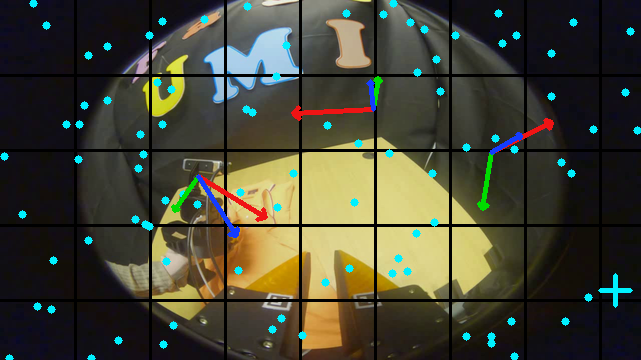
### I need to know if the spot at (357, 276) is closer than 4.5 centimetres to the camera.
no

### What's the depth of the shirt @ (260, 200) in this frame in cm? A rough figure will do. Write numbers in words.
forty-nine centimetres

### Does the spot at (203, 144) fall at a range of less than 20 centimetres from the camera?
no

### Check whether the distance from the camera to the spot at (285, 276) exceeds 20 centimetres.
no

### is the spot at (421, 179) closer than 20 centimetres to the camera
no

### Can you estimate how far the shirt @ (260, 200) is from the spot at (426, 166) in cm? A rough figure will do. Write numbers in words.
seventy-five centimetres

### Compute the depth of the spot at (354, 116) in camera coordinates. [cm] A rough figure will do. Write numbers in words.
sixty-two centimetres

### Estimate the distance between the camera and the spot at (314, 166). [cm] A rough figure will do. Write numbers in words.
sixty-one centimetres

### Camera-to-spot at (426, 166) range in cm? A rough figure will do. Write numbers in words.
sixty-six centimetres

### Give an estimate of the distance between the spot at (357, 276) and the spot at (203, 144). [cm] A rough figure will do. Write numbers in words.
seventy-eight centimetres

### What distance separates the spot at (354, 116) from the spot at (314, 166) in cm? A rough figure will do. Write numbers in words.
thirty centimetres

